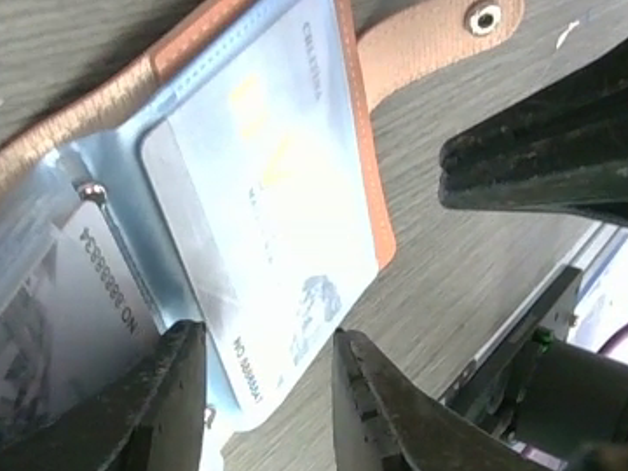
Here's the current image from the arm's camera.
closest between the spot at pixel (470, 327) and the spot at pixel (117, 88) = spot at pixel (117, 88)
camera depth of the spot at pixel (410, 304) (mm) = 281
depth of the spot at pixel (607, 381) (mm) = 400
